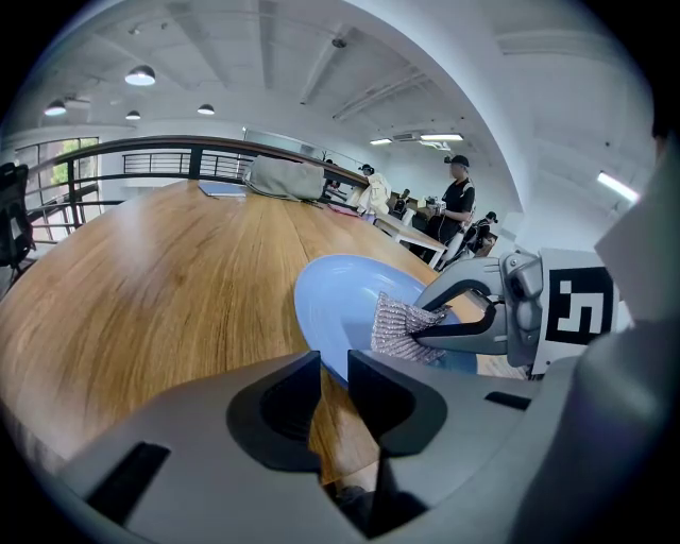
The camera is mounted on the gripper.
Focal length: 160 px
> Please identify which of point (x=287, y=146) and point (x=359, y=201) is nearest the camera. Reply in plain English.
Point (x=359, y=201), by the look of it.
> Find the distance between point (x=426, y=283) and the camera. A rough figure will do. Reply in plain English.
Roughly 382mm from the viewpoint.
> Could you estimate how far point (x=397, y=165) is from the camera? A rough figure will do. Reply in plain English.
Looks like 4551mm.
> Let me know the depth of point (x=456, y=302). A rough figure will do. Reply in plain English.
Somewhere near 341mm.
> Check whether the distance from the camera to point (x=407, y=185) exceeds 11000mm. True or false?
false
